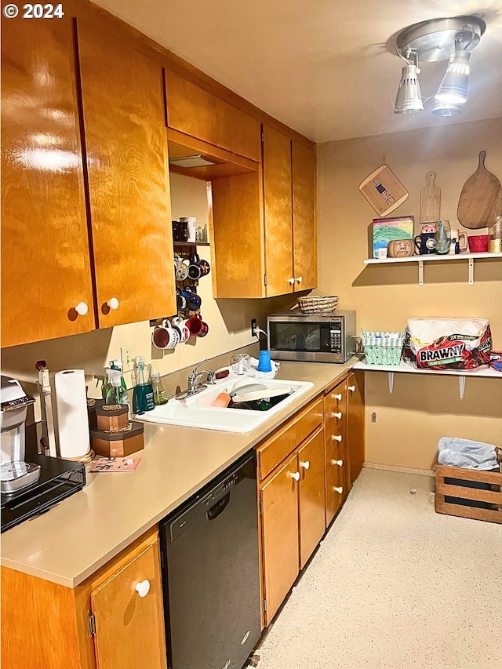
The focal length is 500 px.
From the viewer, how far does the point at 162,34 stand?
1745mm

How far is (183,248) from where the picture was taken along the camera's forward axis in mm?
2535

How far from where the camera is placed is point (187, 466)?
162 cm

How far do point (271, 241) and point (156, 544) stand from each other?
1.87 metres

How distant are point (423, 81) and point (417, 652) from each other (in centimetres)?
243

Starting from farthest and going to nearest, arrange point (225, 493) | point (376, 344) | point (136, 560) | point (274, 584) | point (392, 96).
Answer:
1. point (376, 344)
2. point (392, 96)
3. point (274, 584)
4. point (225, 493)
5. point (136, 560)

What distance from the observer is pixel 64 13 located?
142 centimetres

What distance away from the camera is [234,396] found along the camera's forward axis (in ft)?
8.11

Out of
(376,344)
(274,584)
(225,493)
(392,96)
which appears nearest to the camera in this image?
(225,493)

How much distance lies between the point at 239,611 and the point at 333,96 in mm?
2313

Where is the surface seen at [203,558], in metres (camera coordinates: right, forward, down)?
(-0.15, 1.56, 0.69)

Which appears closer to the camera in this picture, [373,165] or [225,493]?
[225,493]

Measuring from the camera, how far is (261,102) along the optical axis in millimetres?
2500

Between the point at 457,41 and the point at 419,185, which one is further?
the point at 419,185

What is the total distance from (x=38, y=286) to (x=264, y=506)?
1.18 metres

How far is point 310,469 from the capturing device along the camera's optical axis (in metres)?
2.44

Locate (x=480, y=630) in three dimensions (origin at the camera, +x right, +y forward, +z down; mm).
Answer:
(953, 2086, 1232)

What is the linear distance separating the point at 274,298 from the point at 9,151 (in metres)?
2.54

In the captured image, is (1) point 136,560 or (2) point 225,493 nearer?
(1) point 136,560

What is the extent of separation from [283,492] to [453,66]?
1.80m

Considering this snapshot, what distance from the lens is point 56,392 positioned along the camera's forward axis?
1584mm

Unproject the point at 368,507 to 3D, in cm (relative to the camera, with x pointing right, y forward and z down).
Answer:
(73, 311, 107)

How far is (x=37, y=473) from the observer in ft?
4.46
